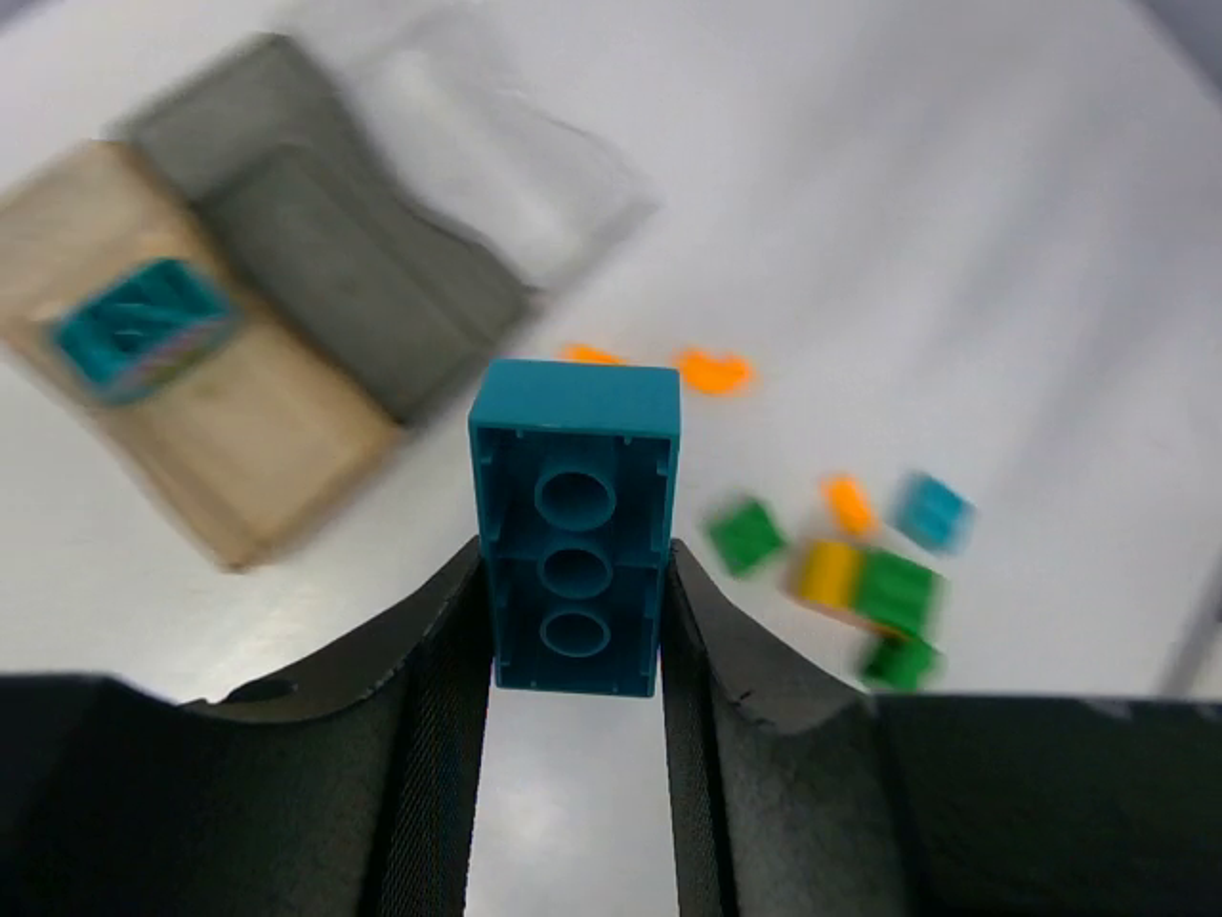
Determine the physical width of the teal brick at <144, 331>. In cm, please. 4cm
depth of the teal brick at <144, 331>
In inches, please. 12in
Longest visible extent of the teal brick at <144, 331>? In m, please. 0.06m
